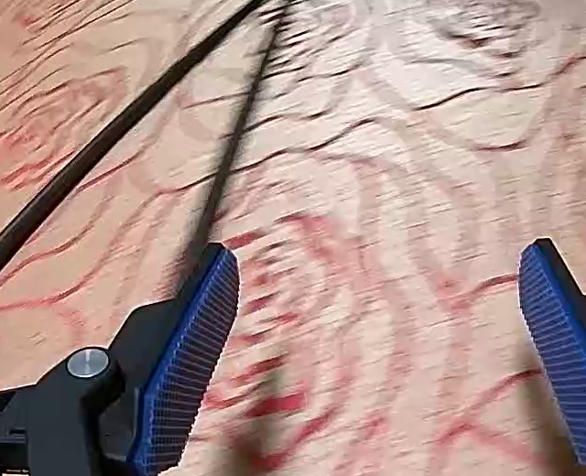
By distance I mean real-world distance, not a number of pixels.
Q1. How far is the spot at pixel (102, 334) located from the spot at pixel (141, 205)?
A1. 52 mm

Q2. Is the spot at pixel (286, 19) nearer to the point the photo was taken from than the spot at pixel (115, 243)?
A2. nope

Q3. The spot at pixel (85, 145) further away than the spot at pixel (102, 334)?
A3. yep

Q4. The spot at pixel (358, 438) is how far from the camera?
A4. 138 mm

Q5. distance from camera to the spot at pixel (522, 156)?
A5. 188 mm

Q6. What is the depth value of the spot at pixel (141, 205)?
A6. 199 mm

